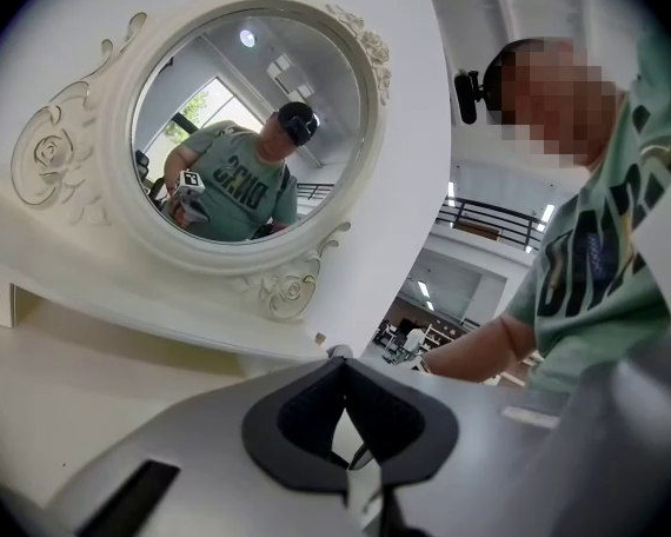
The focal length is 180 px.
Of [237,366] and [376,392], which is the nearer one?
[376,392]

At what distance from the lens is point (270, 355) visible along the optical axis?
287mm

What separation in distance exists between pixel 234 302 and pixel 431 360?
404mm

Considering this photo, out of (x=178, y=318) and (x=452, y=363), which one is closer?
(x=178, y=318)

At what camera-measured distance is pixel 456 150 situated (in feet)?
10.764

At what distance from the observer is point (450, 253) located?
98.47 inches

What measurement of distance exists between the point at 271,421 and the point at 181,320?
24.9cm

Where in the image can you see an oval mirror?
(253, 136)

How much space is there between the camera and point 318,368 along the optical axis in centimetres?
9.7

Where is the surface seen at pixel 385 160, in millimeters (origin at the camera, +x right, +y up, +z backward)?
(157, 343, -503)

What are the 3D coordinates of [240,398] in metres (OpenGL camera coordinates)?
(-0.042, -0.058, -0.063)

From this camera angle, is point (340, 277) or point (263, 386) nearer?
point (263, 386)

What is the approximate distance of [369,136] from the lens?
1.370 ft

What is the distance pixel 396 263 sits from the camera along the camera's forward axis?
2.780ft

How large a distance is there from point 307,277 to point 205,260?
0.244 m

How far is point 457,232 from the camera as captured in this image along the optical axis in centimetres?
247.5

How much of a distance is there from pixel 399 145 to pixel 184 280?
71.3cm

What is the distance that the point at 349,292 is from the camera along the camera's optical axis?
2.102ft
